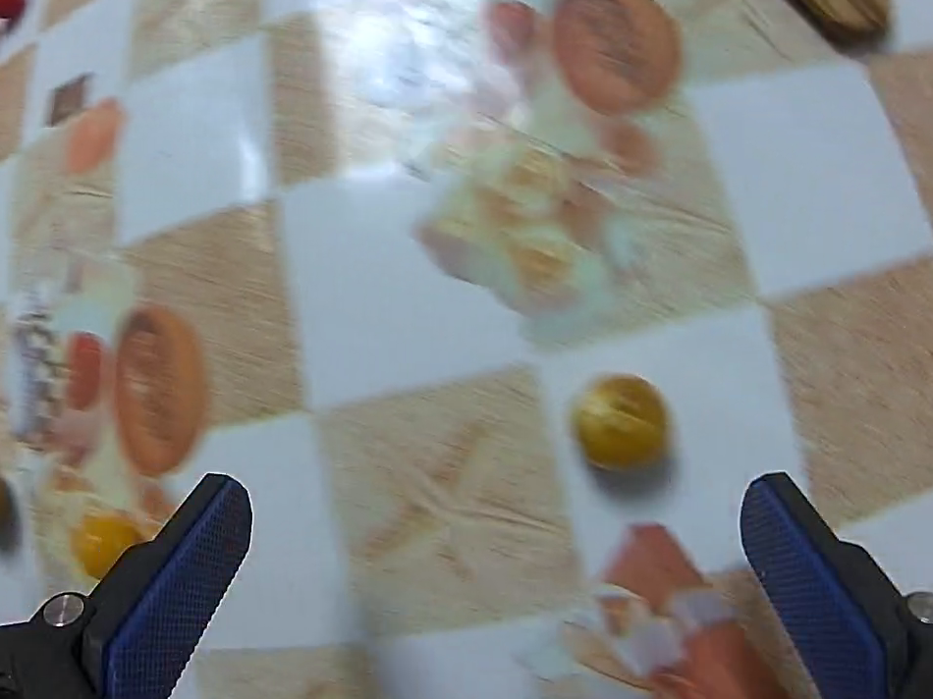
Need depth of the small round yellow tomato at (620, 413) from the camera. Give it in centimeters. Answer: About 13.2 cm.
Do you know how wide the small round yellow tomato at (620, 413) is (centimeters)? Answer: About 2.2 cm.
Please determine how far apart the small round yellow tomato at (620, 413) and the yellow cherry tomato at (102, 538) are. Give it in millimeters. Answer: About 152 mm.
